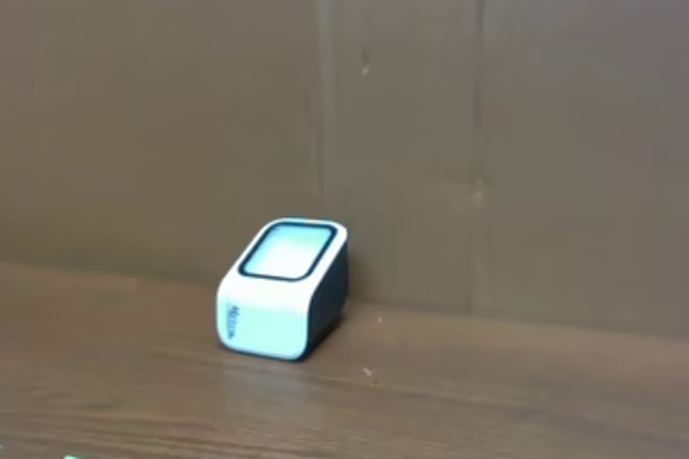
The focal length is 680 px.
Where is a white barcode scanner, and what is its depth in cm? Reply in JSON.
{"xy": [283, 293], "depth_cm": 56.1}
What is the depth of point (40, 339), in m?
0.663
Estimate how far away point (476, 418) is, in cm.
47.1
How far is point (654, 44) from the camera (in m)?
0.489
